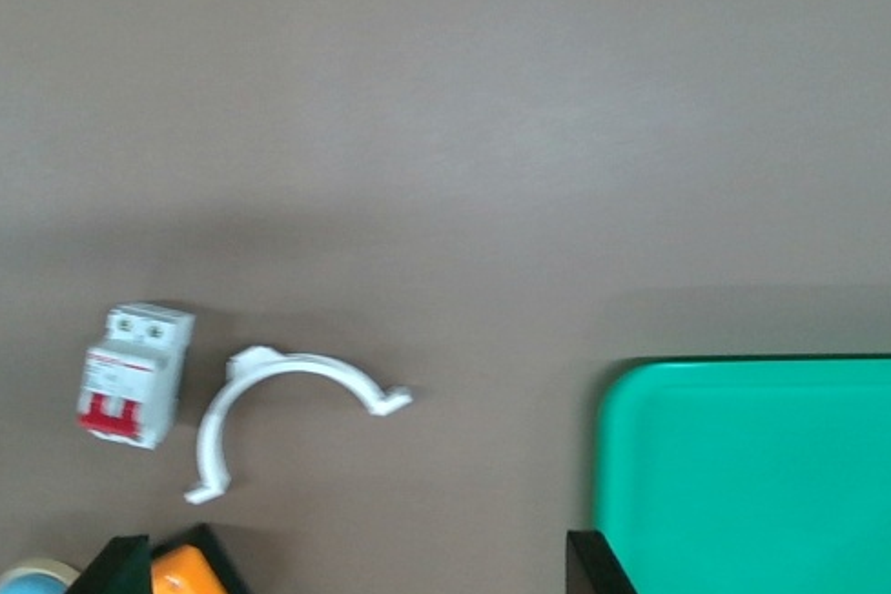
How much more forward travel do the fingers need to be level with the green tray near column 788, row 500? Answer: 11.3 in.
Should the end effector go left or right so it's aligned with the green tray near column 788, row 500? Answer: Right.
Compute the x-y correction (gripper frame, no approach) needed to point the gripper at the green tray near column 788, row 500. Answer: 10.6 in to the right; 4.5 in down.
